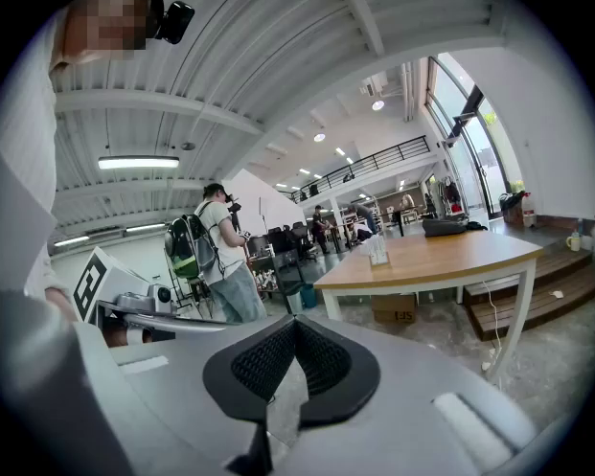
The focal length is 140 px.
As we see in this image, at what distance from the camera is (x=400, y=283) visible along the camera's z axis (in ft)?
1.498

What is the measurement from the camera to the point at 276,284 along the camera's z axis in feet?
6.798

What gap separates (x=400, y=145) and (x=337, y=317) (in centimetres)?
668.6

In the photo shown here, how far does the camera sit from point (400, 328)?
0.964m

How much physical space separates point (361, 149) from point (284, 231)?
4954mm

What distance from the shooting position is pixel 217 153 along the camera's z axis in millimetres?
2240

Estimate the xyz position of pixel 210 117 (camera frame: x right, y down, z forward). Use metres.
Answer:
(-1.036, -1.458, 1.286)

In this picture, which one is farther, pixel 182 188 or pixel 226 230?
pixel 182 188

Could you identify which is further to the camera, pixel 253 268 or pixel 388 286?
pixel 253 268

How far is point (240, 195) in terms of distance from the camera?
3.306 metres

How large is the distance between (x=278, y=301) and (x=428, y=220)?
234.2cm

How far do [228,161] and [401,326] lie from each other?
11.745 feet

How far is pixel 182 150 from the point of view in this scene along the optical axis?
176.9 centimetres

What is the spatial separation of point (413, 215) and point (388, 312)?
5.924 meters

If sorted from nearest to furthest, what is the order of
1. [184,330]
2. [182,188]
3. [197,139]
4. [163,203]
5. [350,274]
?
[184,330] < [350,274] < [197,139] < [182,188] < [163,203]

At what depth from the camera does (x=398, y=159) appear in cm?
459.0

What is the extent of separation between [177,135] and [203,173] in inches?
50.71

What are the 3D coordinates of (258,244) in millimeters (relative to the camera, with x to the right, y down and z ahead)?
(-933, 159, 3362)

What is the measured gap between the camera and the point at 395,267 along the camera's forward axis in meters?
0.574

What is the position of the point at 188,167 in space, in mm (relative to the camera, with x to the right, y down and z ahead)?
(-2080, -1372, 2223)

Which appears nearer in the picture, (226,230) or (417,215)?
(226,230)

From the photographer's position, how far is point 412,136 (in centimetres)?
410.6

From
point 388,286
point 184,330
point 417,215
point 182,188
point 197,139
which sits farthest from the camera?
point 417,215
